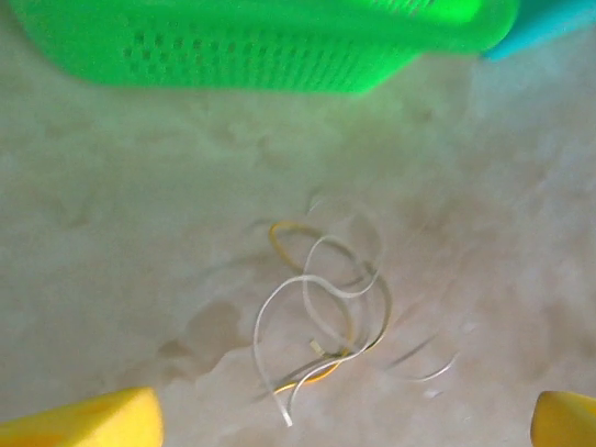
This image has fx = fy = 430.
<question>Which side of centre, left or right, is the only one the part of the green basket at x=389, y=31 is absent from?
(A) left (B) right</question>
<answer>(A)</answer>
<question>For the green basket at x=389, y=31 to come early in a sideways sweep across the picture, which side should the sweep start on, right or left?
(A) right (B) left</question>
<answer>(A)</answer>
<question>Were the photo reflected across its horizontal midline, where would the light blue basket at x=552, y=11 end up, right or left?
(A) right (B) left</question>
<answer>(A)</answer>
